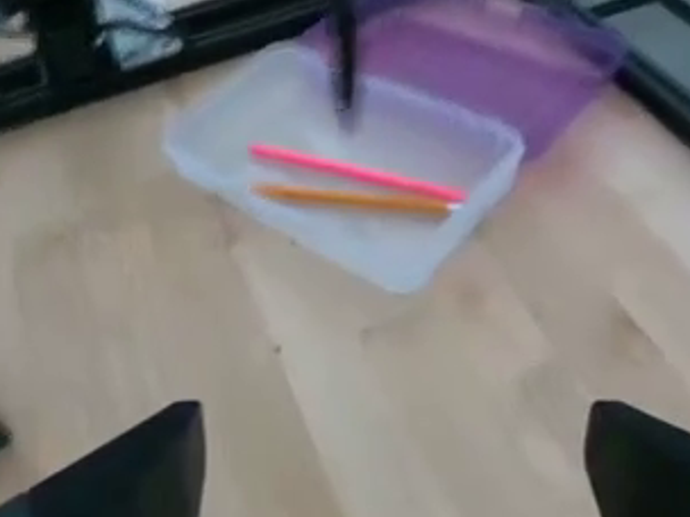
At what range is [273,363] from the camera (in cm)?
40.5

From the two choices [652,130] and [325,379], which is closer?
[325,379]

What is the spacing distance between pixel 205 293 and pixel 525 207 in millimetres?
207

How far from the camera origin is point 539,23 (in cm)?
56.4

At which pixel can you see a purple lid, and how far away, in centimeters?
(491, 39), 58.6 centimeters

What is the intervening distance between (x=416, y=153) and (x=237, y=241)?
0.451 feet

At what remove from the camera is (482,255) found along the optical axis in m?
0.445

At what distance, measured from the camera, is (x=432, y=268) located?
0.436 m

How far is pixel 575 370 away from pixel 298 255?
17.9 cm

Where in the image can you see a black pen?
[341,5]

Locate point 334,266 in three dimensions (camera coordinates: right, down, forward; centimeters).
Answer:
(-0.7, 0.5, 45.1)

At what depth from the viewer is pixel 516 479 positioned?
1.137 feet

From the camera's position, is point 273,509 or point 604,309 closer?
point 273,509

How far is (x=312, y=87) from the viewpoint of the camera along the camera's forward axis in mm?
563

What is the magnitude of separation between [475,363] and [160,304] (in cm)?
19.1

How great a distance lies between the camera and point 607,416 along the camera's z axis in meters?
0.102

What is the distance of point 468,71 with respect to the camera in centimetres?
56.4

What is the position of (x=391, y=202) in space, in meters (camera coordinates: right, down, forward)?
(0.029, -0.035, 0.471)

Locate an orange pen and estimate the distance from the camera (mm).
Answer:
(355, 200), 478 mm

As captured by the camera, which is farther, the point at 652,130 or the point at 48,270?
the point at 652,130
